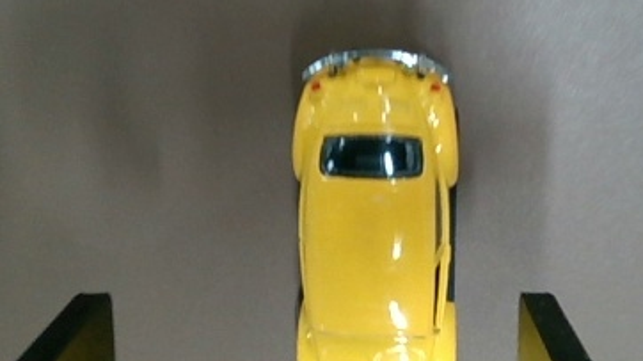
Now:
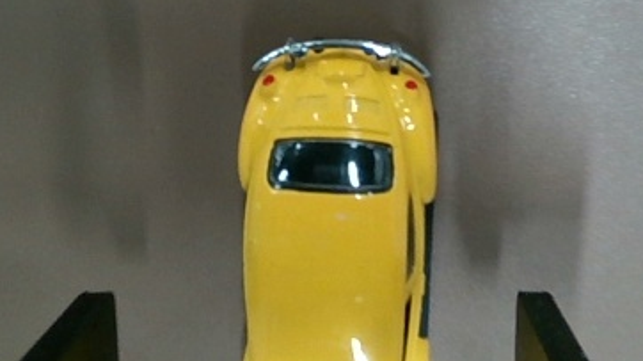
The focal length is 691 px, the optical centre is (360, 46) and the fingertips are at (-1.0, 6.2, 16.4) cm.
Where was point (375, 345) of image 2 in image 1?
[410, 307]
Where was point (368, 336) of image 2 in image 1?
[404, 299]
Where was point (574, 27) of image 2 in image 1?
[572, 29]
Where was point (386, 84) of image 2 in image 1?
[414, 88]
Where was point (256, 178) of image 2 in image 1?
[309, 169]
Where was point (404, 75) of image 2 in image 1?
[429, 80]
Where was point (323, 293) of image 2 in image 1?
[366, 262]
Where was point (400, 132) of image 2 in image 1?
[427, 128]
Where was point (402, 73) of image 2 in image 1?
[427, 78]
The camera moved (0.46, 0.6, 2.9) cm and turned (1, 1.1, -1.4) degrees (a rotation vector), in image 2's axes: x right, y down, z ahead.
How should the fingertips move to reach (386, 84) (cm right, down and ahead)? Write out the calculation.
In image 1: (414, 88)
Lens distortion: small
With the camera's turn undone = (414, 88) rotated by (-1, -1.1, 1.4) degrees = (400, 101)
Shift in y = 101 − 84 = 17 px
Pixels from centre = 101 − 46 = 55 px
Depth = (focal length × move down − pixels from centre × move ahead) ÷ shift = (691 × 0.6 − 55 × 2.9) ÷ 17 = (414.6 − 159.5) ÷ 17 = 255.1 ÷ 17 = 15.0 cm
Right of the camera = (x − centre x) × depth ÷ focal length = (386 − 360) × 15.0 ÷ 691 = 0.6 cm
Down from the camera = (y − centre y) × depth ÷ focal length = (84 − 46) × 15.0 ÷ 691 = 0.8 cm
From the fingertips = (right, down, depth) − fingertips = (0.6, 0.8, 15.0) − (-1.0, 6.2, 16.4) = (1.6, -5.4, -1.4) cm
Between the fingers? no
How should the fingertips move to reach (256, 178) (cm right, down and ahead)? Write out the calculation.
In image 1: (309, 169)
Lens distortion: small
With the camera's turn undone = (309, 169) rotated by (-1, -1.1, 1.4) degrees = (292, 180)
Shift in x = 292 − 256 = 36 px
Pixels from centre = 292 − 360 = -68 px
Depth = (focal length × move right − pixels from centre × move ahead) ÷ shift = (691 × 0.46 − (-68) × 2.9) ÷ 36 = (317.86 − (-197.2)) ÷ 36 = 515.06 ÷ 36 = 14.3 cm
Right of the camera = (x − centre x) × depth ÷ focal length = (256 − 360) × 14.3 ÷ 691 = -2.2 cm
Down from the camera = (y − centre y) × depth ÷ focal length = (178 − 46) × 14.3 ÷ 691 = 2.7 cm
From the fingertips = (right, down, depth) − fingertips = (-2.2, 2.7, 14.3) − (-1.0, 6.2, 16.4) = (-1.2, -3.5, -2.1) cm
Between the fingers? no
